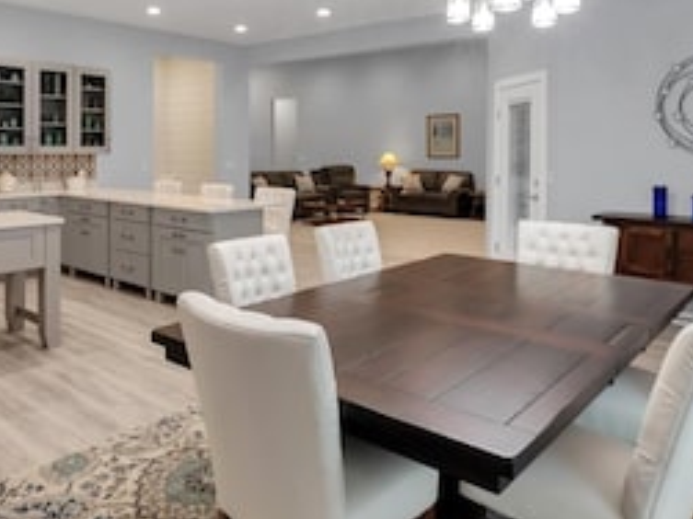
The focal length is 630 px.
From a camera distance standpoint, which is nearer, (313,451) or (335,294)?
(313,451)

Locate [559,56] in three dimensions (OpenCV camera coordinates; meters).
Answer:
(1.69, -1.79, 5.80)

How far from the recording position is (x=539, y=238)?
3.95 meters

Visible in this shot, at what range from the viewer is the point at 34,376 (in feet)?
11.4

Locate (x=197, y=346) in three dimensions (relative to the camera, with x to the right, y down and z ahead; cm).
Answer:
(-40, 21, 159)

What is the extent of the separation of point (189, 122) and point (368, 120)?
545 cm

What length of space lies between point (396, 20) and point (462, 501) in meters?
6.41

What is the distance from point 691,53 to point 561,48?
3.03 ft

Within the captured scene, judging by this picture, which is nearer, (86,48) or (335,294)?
(335,294)

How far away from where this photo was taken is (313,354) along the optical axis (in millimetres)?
1430

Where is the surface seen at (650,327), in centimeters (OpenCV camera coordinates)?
(98, 20, 252)

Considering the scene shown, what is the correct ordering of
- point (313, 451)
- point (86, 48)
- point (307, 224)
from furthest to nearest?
point (307, 224) → point (86, 48) → point (313, 451)

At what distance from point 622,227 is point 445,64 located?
800cm

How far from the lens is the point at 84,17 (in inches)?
254

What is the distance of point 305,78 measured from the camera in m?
13.8

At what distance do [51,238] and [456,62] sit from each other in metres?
10.1

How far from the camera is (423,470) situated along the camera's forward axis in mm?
1939

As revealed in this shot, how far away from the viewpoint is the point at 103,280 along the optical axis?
5.94 metres

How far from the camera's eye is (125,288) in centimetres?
580

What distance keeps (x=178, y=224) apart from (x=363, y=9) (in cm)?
339

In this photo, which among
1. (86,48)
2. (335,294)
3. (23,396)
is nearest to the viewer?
(335,294)

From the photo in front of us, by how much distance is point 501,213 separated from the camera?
22.0 ft

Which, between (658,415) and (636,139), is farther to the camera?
(636,139)
